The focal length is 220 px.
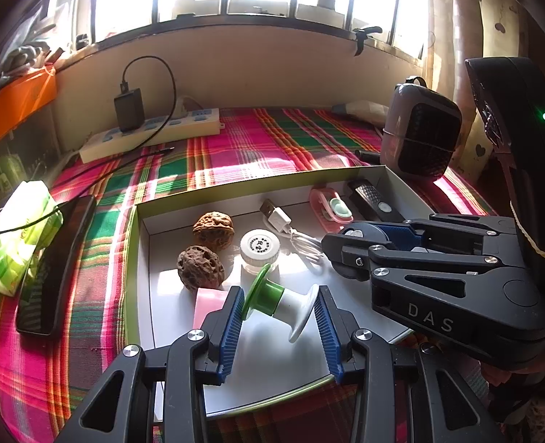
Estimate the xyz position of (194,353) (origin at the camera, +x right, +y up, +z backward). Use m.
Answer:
(-0.028, -0.046, -0.066)

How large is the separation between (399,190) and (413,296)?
168 mm

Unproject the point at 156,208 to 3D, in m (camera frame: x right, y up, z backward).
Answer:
(-0.091, 0.011, -0.157)

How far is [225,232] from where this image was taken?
6.06 inches

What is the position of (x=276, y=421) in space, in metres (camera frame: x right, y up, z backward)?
(0.001, -0.108, -0.085)

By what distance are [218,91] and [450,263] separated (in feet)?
1.58

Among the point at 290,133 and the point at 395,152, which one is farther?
the point at 290,133

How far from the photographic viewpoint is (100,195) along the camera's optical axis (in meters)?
0.21

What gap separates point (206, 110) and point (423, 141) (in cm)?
34.5

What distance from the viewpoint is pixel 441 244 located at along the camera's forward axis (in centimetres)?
12.1

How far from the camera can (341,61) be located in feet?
1.34

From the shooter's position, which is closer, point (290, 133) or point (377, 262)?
point (377, 262)

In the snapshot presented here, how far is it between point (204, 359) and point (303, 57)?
1.739ft

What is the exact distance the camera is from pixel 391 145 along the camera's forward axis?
9.69 inches

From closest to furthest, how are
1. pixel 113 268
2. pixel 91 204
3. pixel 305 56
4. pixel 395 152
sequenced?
pixel 113 268 < pixel 91 204 < pixel 395 152 < pixel 305 56

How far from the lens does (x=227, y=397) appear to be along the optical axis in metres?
0.09

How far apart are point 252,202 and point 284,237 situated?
40 millimetres

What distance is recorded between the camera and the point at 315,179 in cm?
19.6

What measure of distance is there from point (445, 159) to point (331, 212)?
21.9cm

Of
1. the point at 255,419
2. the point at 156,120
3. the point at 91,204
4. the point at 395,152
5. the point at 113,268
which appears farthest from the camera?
the point at 156,120

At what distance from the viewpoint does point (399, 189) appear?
7.99 inches

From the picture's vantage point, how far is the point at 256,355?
11.3 centimetres

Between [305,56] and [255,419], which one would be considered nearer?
[255,419]
